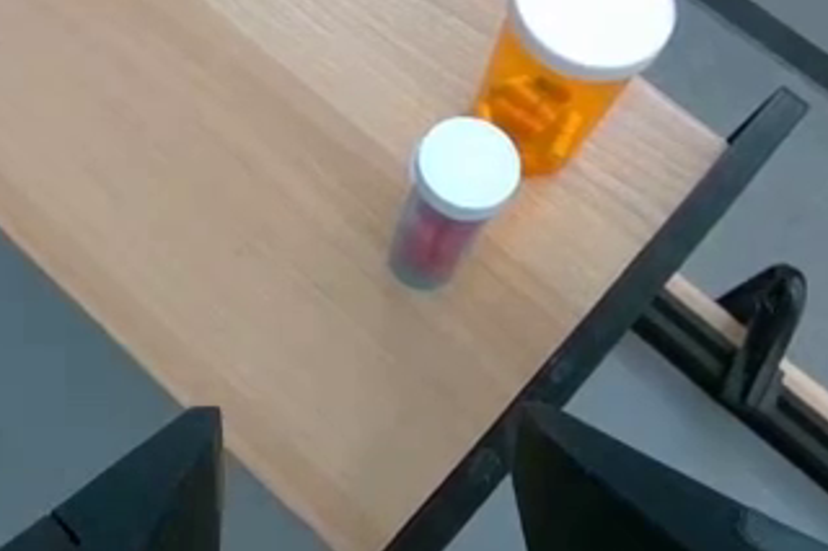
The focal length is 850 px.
If y counts upward from the bottom of the image, does min(y of the small pink-bodied bottle located at (456, 203), y of the larger orange bottle located at (578, 50)) equal the y of the small pink-bodied bottle located at (456, 203)?
Answer:
yes
Reading the photo row by row from the top, which of the small pink-bodied bottle located at (456, 203) or the larger orange bottle located at (578, 50) would you reach first?
Answer:
the larger orange bottle
